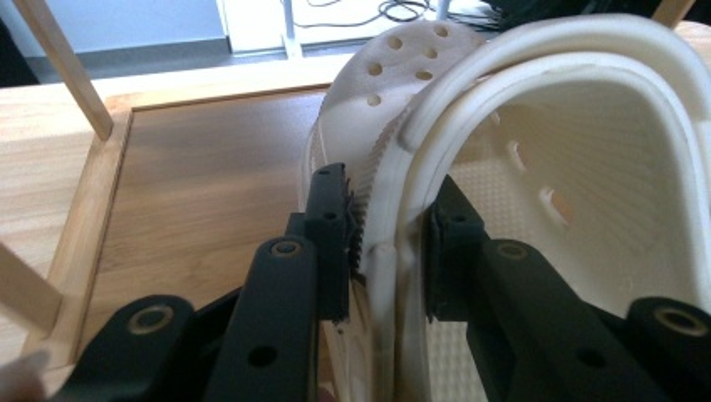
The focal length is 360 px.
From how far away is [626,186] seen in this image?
0.10 metres

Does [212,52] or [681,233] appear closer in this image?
[681,233]

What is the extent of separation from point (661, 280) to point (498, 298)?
73 mm

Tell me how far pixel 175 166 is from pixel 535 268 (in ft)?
0.74

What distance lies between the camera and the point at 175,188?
0.22 meters

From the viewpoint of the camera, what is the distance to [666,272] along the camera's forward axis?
10.0cm

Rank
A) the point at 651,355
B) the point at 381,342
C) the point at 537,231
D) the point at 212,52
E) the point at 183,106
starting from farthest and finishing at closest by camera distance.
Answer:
the point at 212,52 → the point at 183,106 → the point at 537,231 → the point at 381,342 → the point at 651,355

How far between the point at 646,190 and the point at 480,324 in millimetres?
67

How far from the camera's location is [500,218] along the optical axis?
0.17 metres

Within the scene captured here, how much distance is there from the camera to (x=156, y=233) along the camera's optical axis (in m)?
0.20

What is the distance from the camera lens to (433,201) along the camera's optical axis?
87mm

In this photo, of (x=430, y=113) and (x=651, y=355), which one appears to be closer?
(x=651, y=355)

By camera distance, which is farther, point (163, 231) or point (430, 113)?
point (163, 231)

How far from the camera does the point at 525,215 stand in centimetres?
16.2

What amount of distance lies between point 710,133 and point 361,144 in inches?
3.80

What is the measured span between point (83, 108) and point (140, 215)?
3.37 inches

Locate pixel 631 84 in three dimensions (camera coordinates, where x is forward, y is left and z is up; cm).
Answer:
(8.7, -6.7, 2.8)

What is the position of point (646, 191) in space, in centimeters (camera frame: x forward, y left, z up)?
(10.0, -8.1, 0.2)

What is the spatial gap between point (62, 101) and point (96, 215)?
0.479 feet

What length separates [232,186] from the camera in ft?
0.73

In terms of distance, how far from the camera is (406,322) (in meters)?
0.08

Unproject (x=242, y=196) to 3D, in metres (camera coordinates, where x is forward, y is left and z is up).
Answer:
(0.217, 0.067, 0.002)

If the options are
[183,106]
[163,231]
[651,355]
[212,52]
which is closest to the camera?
[651,355]
